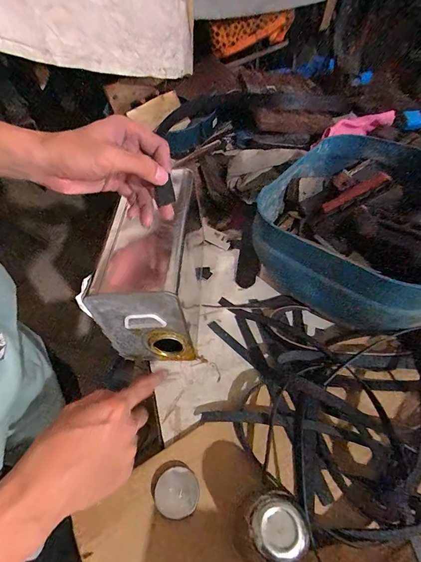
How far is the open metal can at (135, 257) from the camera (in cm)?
46.4
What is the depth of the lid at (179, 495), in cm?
35.3
